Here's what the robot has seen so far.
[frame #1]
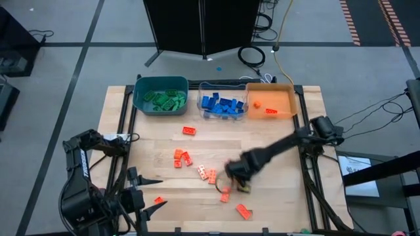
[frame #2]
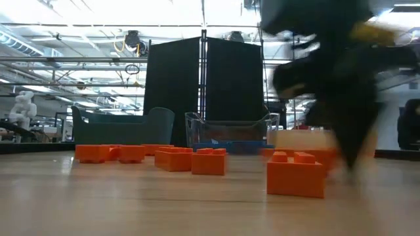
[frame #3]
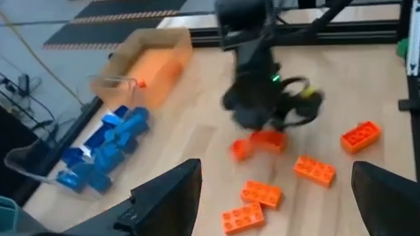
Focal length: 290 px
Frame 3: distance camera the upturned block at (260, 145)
21 inches.
